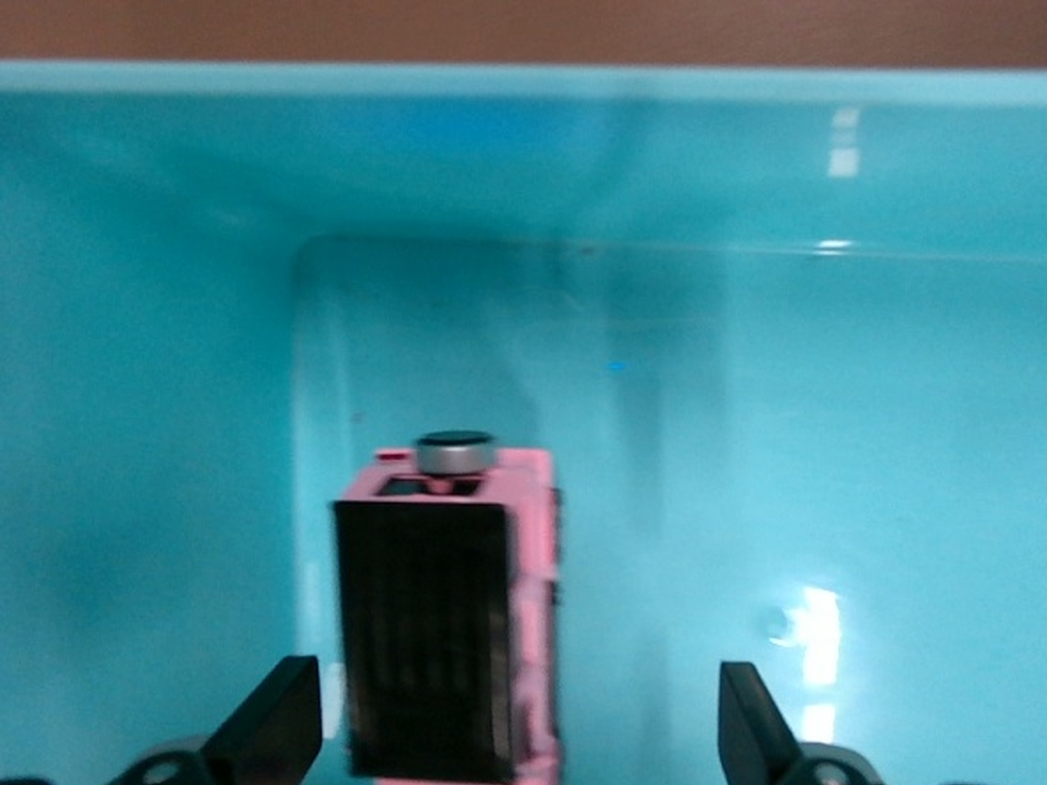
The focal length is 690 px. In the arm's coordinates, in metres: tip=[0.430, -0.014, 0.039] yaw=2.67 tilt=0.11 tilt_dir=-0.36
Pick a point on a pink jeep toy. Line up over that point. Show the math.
Pink jeep toy: pixel (464, 646)
Spot straight below the gripper: (525, 676)
Gap right in the image: about -0.009 m
Gap up in the image: about 0.017 m
Image right, in the arm's axes = (cos(yaw), sin(yaw)) = (cos(2.67), sin(2.67)) = (-0.891, 0.454)
Image up, in the arm's axes = (-sin(yaw), cos(yaw)) = (-0.454, -0.891)
Move = gap right * image right + gap up * image up = -0.009 * (-0.891, 0.454) + 0.017 * (-0.454, -0.891) = (0.000, -0.019) m
New position = tip + move = (0.430, -0.014) + (0.000, -0.019) = (0.430, -0.033) m
Length of the move = sqrt(0.000^2 + (-0.019)^2) = 0.019 m
Lined up to begin with (within 0.02 m)? 0.019 < 0.02, so yes
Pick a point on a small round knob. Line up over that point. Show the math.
Small round knob: pixel (455, 453)
Spot straight below the gripper: (525, 676)
Gap right in the image: about -0.013 m
Gap up in the image: about 0.055 m
Image right, in the arm's axes = (cos(yaw), sin(yaw)) = (cos(2.67), sin(2.67)) = (-0.891, 0.454)
Image up, in the arm's axes = (-sin(yaw), cos(yaw)) = (-0.454, -0.891)
Move = gap right * image right + gap up * image up = -0.013 * (-0.891, 0.454) + 0.055 * (-0.454, -0.891) = (-0.013, -0.055) m
New position = tip + move = (0.430, -0.014) + (-0.013, -0.055) = (0.417, -0.069) m
Length of the move = sqrt((-0.013)^2 + (-0.055)^2) = 0.057 m
Lined up to begin with (within 0.02 m)? 0.057 >= 0.02, so no
